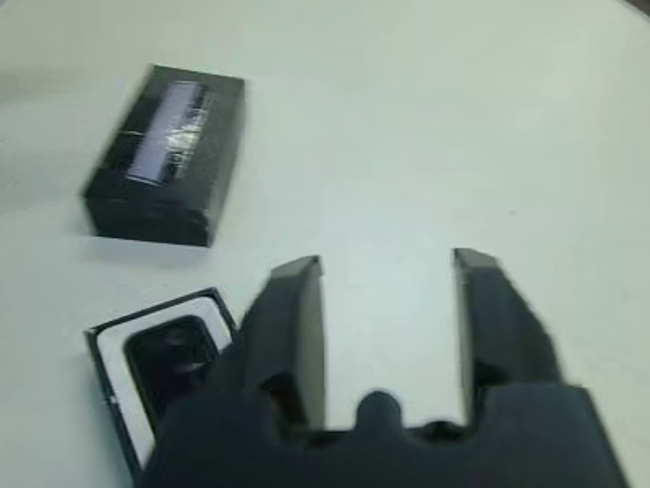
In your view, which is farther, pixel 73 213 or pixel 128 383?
pixel 73 213

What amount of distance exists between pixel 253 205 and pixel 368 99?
0.444ft

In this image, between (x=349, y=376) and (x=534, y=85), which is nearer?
(x=349, y=376)

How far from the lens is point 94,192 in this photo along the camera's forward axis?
229 mm

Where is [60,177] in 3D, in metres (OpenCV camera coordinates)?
(-0.132, -0.033, 0.268)

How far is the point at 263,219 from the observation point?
26.1 centimetres

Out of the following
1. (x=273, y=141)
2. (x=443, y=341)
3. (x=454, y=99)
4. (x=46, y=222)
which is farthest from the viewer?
(x=454, y=99)

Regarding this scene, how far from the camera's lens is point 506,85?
1.289 feet

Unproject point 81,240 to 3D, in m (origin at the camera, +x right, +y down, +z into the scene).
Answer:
(-0.111, -0.001, 0.241)

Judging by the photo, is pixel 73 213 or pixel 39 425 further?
pixel 73 213

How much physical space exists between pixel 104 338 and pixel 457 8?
45.1 cm

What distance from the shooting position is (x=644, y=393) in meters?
0.209

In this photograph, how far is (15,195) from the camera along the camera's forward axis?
256mm

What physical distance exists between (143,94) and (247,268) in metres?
0.116

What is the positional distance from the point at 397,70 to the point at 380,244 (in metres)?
0.186

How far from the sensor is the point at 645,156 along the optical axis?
0.348 m

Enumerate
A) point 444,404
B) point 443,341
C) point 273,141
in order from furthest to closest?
point 273,141, point 443,341, point 444,404

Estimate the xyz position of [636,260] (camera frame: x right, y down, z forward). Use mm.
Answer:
(188, 9, 270)

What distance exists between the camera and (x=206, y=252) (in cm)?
24.3

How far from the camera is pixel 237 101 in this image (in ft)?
0.947

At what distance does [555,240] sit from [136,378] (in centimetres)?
23.1

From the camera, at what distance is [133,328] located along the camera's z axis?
18.8 centimetres

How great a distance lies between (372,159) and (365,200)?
0.038 metres
